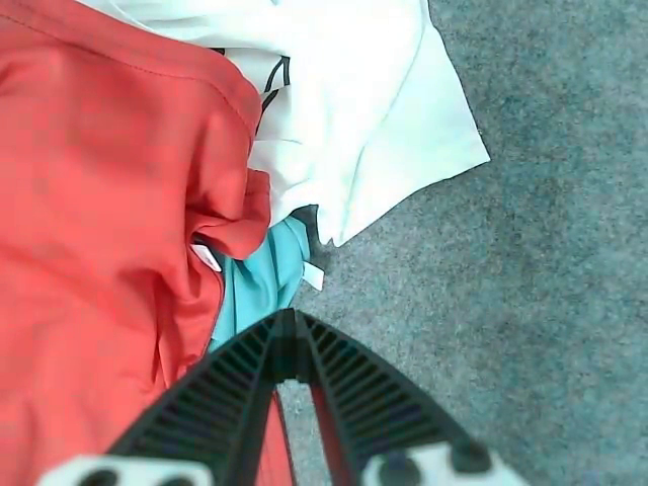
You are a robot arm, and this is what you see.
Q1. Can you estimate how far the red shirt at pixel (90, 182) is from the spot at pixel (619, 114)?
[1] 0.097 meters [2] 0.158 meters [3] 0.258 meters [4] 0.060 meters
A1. 3

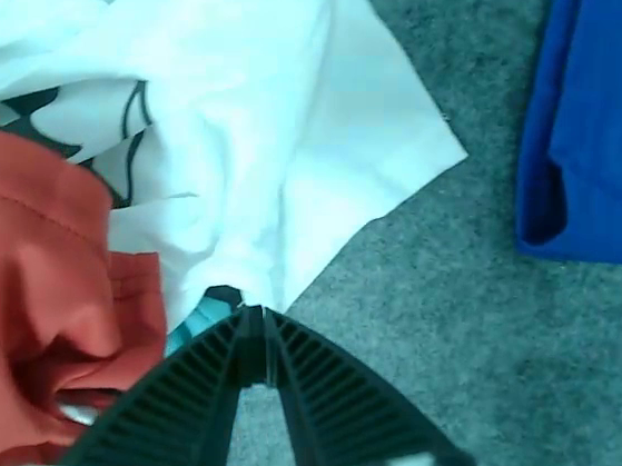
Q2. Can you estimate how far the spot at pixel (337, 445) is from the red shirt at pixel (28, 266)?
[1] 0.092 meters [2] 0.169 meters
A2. 1

